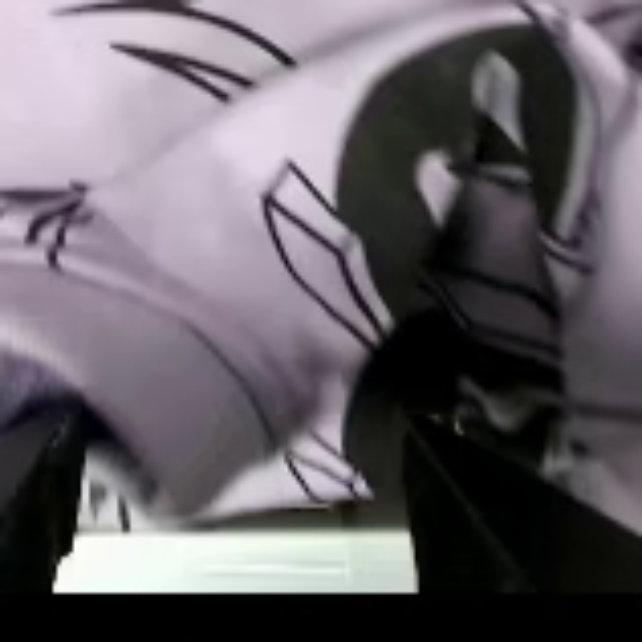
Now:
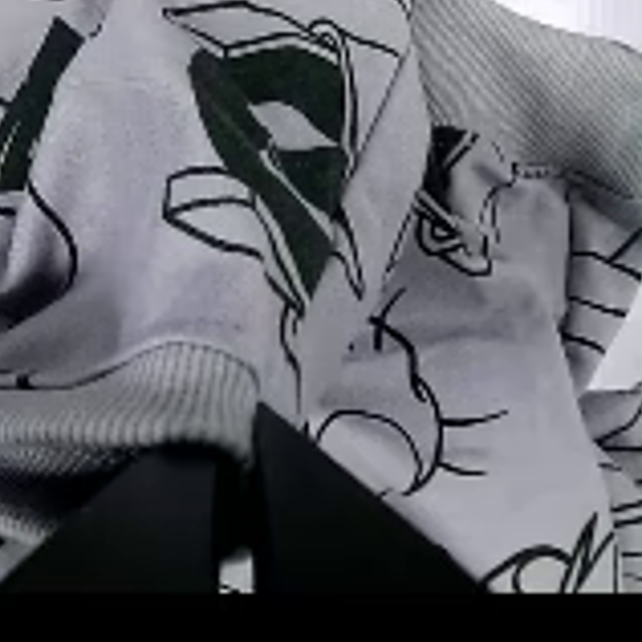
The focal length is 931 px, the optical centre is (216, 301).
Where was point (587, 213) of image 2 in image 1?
out of view
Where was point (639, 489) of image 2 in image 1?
out of view
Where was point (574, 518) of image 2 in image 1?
out of view
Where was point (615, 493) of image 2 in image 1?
out of view
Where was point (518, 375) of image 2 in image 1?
out of view
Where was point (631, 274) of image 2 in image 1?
out of view
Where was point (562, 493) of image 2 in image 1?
out of view
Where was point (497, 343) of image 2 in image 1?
out of view
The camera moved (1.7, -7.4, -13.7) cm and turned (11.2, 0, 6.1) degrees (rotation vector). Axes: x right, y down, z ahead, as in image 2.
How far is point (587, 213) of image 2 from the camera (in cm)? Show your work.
In image 1: out of view, so can't triangulate
Estimated depth ~ 31.4 cm
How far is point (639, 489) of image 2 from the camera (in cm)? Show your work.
In image 1: out of view, so can't triangulate
Estimated depth ~ 30.0 cm
